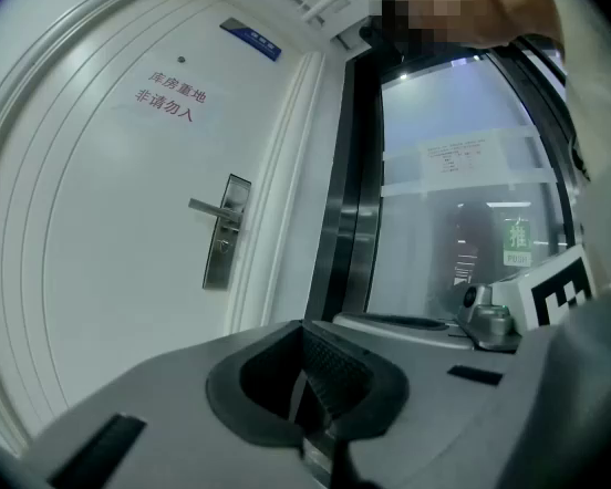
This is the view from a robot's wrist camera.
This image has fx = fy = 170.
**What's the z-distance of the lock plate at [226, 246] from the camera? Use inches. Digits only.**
17.0

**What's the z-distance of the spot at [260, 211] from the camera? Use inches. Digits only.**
18.6

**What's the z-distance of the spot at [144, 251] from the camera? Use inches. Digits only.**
11.5

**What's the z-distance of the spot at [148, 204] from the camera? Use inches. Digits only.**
11.5

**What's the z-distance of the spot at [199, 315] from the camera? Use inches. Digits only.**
15.3

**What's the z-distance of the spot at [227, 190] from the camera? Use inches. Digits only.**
16.8

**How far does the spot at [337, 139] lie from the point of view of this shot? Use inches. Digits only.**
28.2

